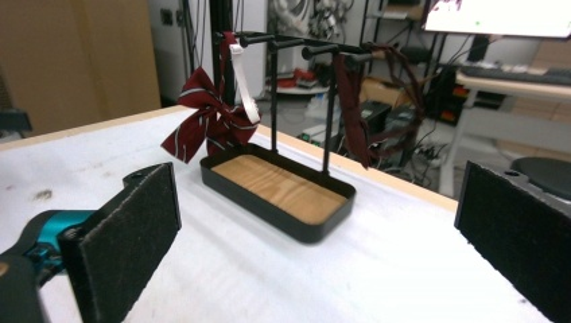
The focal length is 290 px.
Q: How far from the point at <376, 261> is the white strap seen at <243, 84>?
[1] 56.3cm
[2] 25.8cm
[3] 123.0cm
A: [2] 25.8cm
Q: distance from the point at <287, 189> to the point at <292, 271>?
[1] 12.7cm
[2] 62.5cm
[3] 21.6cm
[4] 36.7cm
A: [1] 12.7cm
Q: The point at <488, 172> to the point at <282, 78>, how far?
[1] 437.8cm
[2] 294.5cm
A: [2] 294.5cm
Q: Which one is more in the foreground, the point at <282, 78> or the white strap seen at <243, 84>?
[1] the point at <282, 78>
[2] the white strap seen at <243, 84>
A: [2] the white strap seen at <243, 84>
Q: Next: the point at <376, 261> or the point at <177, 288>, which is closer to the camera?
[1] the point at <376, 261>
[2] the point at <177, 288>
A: [2] the point at <177, 288>
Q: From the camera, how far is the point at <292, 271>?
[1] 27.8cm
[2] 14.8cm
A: [1] 27.8cm
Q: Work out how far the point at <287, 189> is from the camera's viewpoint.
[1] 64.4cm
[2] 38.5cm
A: [2] 38.5cm
